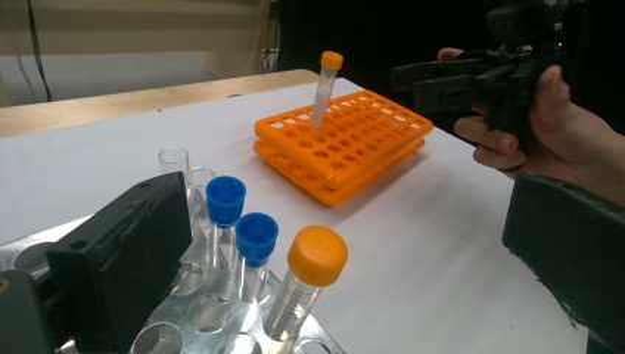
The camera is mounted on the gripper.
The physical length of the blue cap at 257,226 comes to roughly 2.1 centimeters.
